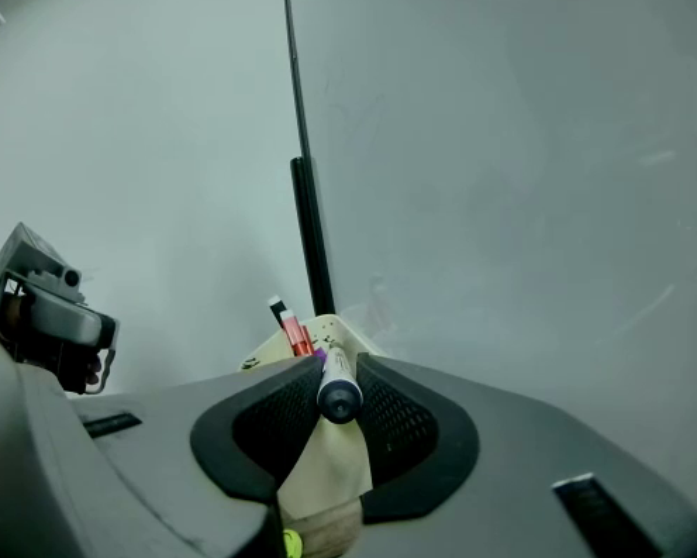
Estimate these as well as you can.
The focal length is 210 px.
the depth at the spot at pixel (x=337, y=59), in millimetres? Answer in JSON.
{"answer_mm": 91}

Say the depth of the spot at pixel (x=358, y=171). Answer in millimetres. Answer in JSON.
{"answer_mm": 108}

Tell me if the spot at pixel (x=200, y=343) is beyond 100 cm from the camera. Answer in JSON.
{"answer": false}

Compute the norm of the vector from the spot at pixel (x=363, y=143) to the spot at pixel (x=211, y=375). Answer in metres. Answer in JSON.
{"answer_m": 0.767}

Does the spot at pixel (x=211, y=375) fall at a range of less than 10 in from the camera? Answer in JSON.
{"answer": false}

